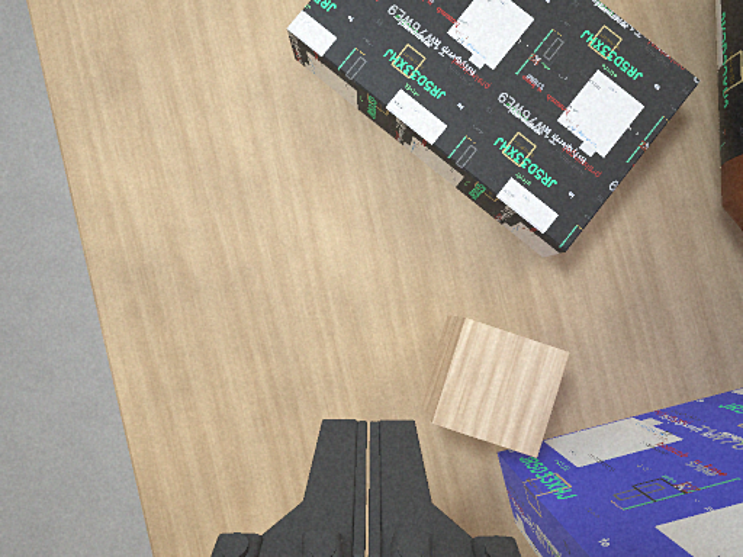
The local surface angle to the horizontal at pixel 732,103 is 83 deg.
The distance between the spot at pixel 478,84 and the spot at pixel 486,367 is 11.6 cm.
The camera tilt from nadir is 3 deg.
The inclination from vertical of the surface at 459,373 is 90 deg.
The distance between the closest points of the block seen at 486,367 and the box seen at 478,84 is 3.9 cm.
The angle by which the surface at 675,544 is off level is 90 deg.
